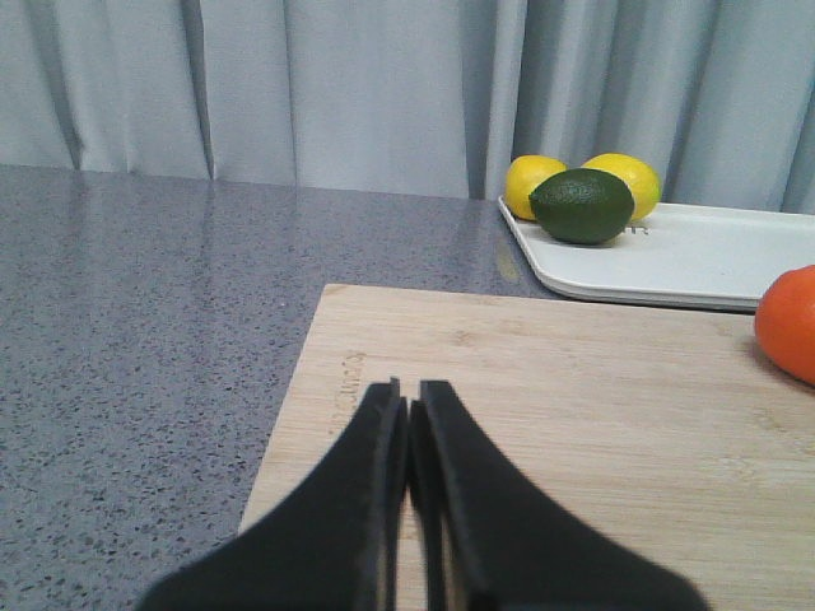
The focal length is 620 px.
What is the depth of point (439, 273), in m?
0.46
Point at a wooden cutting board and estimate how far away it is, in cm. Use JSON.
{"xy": [650, 416], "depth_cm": 27.5}
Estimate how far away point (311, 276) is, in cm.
43.8
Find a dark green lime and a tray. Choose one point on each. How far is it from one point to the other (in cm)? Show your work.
Dark green lime: pixel (581, 206), depth ≈ 51.8 cm
Tray: pixel (708, 257), depth ≈ 54.1 cm
Gap across the image ≈ 12.2 cm
Depth gap = 54.1 - 51.8 = 2.3 cm
Straight-line distance = sqrt(gap across the image^2 + depth gap^2) = sqrt(12.2^2 + 2.3^2) = 12.4 cm
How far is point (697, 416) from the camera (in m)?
0.28
